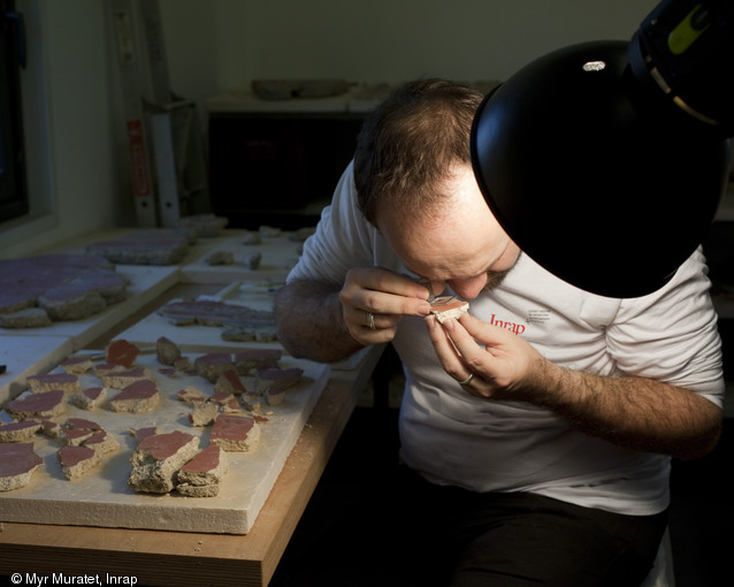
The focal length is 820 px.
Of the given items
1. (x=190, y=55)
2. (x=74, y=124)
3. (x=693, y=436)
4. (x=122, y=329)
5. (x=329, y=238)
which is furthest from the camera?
(x=190, y=55)

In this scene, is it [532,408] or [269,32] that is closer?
[532,408]

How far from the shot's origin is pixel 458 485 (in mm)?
1701

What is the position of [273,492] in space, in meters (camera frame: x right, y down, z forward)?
(-0.15, 0.32, 1.34)

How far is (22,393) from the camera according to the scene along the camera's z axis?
1.68 metres

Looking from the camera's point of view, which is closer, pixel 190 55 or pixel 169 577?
pixel 169 577

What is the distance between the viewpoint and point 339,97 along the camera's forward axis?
3561 millimetres

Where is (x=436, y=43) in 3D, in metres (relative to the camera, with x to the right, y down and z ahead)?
(0.34, -1.21, 3.96)

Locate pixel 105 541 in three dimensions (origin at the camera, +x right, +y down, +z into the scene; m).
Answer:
(-0.39, 0.37, 1.20)

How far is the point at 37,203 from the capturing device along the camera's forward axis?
287cm

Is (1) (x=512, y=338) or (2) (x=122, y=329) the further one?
(2) (x=122, y=329)

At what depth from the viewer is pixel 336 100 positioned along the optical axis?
346cm

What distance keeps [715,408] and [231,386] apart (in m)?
0.92

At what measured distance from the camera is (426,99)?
128 centimetres

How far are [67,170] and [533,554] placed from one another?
2.24 m

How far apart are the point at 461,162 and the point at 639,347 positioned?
1.79 ft

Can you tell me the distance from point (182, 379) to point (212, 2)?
2834 mm

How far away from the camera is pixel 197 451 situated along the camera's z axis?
1.36 m

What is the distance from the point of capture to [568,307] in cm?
153

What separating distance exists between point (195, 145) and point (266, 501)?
2.64m

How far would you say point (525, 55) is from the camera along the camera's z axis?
3.93 metres

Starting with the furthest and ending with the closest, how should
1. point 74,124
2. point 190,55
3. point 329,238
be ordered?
1. point 190,55
2. point 74,124
3. point 329,238

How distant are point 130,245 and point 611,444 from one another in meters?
1.71
